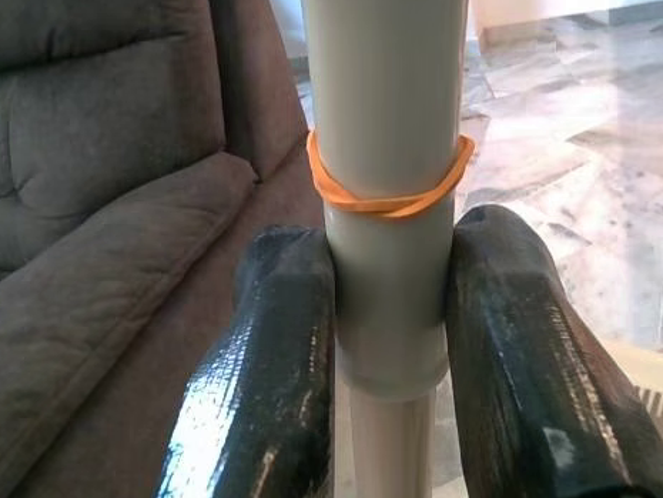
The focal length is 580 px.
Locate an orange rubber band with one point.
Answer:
(379,206)

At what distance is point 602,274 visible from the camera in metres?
1.185

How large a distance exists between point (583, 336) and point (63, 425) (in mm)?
573

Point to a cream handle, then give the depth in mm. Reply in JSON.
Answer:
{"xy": [379, 57], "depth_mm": 67}

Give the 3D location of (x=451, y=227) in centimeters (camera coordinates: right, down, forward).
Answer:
(1.8, -0.3, 8.7)

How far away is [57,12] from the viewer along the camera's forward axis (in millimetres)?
790

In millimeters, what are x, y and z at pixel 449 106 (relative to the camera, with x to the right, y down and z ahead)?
(16, -19, 75)

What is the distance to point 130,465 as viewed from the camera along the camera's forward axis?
2.039 feet

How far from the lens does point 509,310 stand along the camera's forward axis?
6.8 centimetres

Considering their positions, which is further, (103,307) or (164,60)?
(164,60)

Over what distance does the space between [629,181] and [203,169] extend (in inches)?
43.61

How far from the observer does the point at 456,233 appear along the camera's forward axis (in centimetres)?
9.1

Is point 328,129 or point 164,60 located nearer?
point 328,129

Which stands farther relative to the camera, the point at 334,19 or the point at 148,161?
the point at 148,161

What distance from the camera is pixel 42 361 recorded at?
0.551 metres

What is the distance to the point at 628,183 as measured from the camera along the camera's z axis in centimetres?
141.9

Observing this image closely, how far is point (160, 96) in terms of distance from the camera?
31.32 inches

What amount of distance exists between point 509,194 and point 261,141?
0.854 m

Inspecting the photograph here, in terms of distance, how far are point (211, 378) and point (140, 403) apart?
61.5 cm
